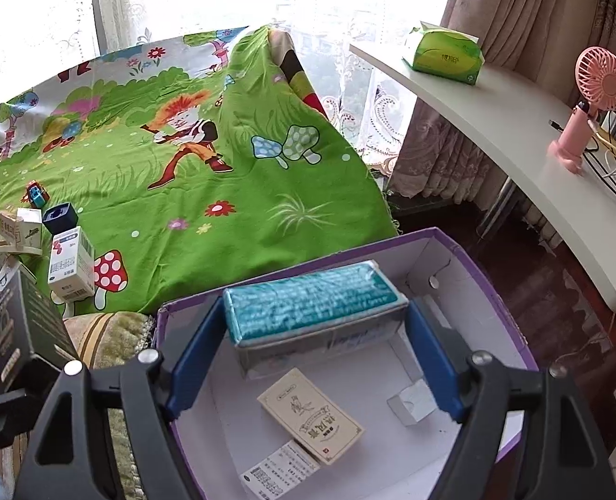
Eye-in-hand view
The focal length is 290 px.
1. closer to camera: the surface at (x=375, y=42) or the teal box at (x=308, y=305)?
the teal box at (x=308, y=305)
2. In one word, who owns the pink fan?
Unknown
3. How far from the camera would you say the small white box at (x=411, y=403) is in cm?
26.2 centimetres
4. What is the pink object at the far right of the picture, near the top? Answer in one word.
Fan
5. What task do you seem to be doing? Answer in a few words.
Moving packages into or out of a bin
